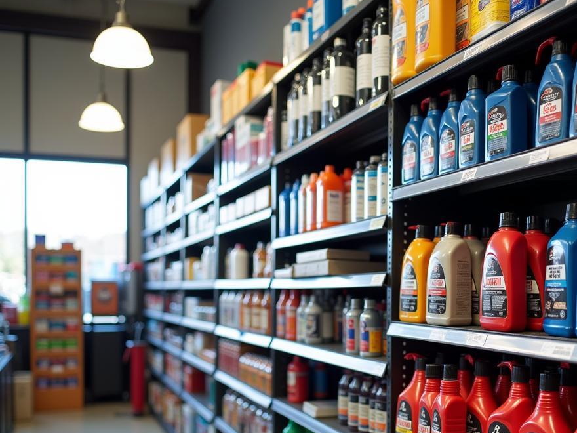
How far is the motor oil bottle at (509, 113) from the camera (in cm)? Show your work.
Edge pixels: (506, 65), (506, 156)
True size ≈ 24.5 cm
Size in pixels = 156 − 65 = 91 px
Focal length ≈ 620 px
Depth = focal length × true size / size in pixels = 620 × 24.5 / 91 = 166.9 cm
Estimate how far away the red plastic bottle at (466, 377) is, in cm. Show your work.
Edge pixels: (467, 354), (465, 400)
True size ≈ 14.7 cm
Size in pixels = √((467 − 465)² + (400 − 354)²) = 46 px
Depth = focal length × true size / size in pixels = 620 × 14.7 / 46 = 198.1 cm
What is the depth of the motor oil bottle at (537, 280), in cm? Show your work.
Edge pixels: (536, 216), (536, 331)
True size ≈ 30.6 cm
Size in pixels = 331 − 216 = 115 px
Depth = focal length × true size / size in pixels = 620 × 30.6 / 115 = 165.0 cm
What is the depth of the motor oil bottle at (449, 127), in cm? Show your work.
Edge pixels: (449, 90), (447, 173)
True size ≈ 25.3 cm
Size in pixels = √((449 − 447)² + (173 − 90)²) = 83 px
Depth = focal length × true size / size in pixels = 620 × 25.3 / 83 = 189.0 cm
